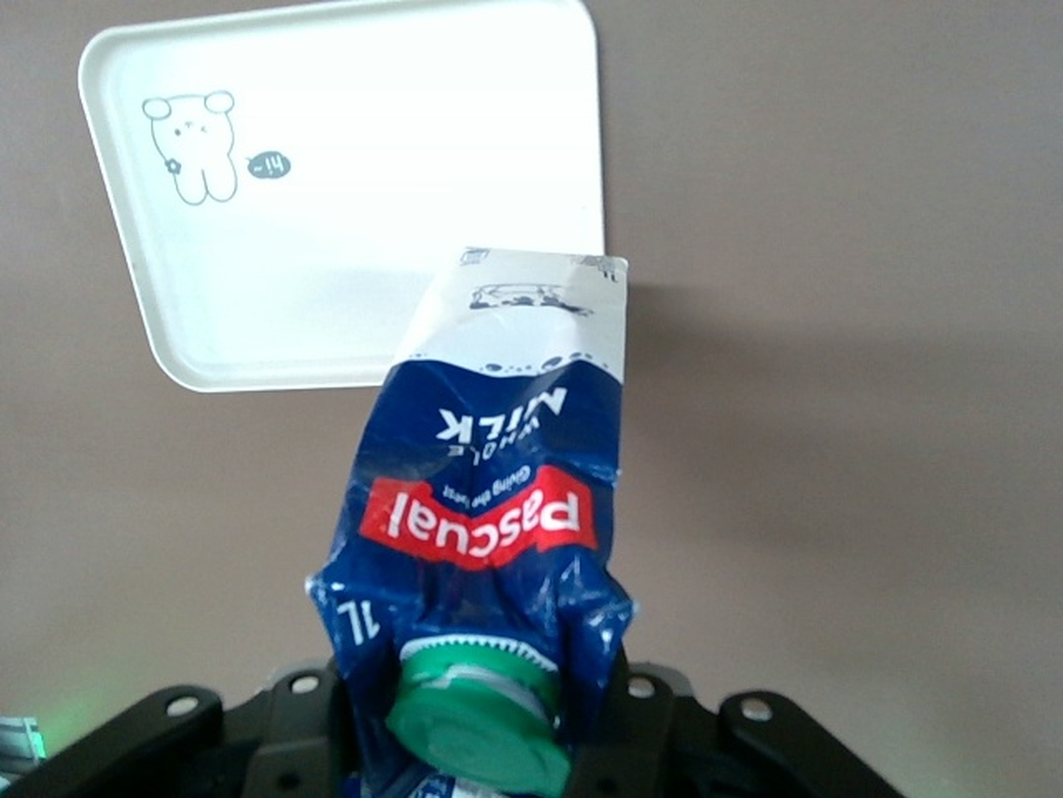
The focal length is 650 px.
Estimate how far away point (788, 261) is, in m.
0.378
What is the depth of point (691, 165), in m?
0.367
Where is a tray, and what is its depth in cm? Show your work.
Position in the image: (304, 157)
Endpoints: (115, 215), (599, 171)
Apparent size = sqrt((599 - 115)^2 + (215 - 171)^2) = 486 px
True size: about 30.7 cm
Depth = focal length * true size / apparent size = 650 * 30.7 / 486 = 41.1 cm
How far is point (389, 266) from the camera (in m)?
0.405
